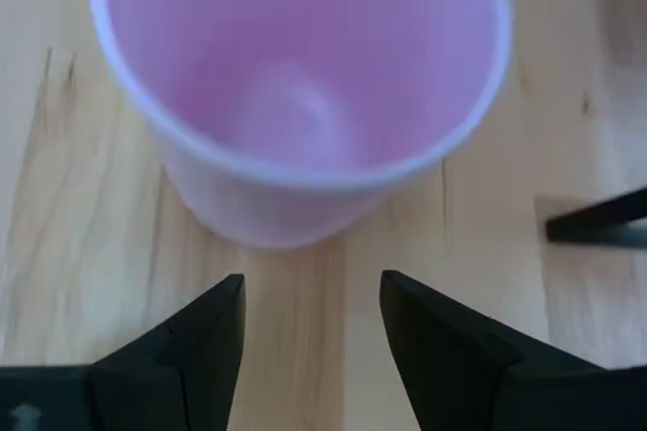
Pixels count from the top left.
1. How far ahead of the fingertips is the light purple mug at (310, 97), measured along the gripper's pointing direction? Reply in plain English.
Ignoring sideways offset, the light purple mug at (310, 97) is ahead of the fingertips along the gripper's axis by 7.7 cm.
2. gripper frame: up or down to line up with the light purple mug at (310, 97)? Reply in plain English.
To aim directly at the light purple mug at (310, 97), the end effector must shift, in its own frame, up.
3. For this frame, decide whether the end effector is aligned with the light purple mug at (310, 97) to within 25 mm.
no
